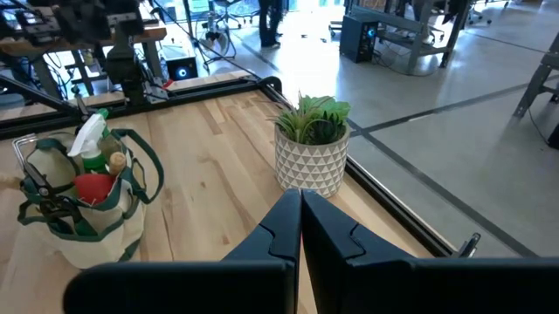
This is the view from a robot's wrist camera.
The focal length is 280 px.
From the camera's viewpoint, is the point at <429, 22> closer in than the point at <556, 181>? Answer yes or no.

no

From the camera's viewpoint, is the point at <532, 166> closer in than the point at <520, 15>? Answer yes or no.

yes

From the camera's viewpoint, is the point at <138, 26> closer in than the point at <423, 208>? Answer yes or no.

yes

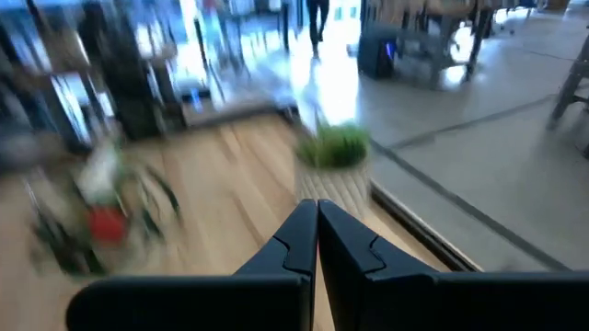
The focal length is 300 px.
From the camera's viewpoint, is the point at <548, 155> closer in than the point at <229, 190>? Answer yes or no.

no

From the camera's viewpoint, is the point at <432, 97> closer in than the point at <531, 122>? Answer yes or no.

no

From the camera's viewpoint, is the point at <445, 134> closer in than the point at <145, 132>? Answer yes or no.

no

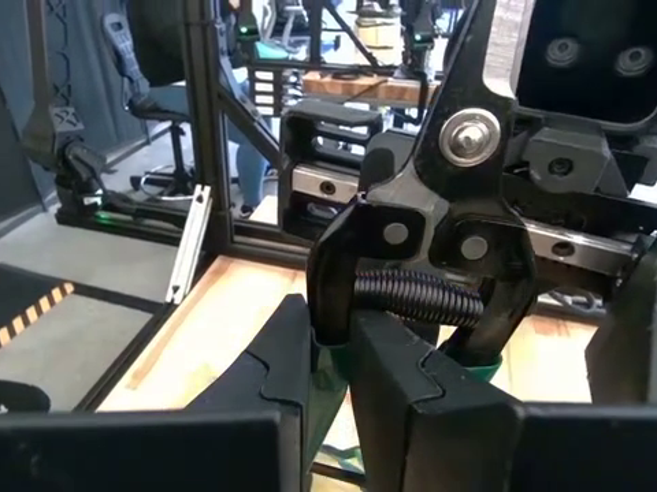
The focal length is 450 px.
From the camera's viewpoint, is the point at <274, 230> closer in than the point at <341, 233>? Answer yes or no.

no

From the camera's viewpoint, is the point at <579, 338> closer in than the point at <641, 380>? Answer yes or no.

no

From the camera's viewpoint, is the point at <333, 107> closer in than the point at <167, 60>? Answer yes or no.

yes

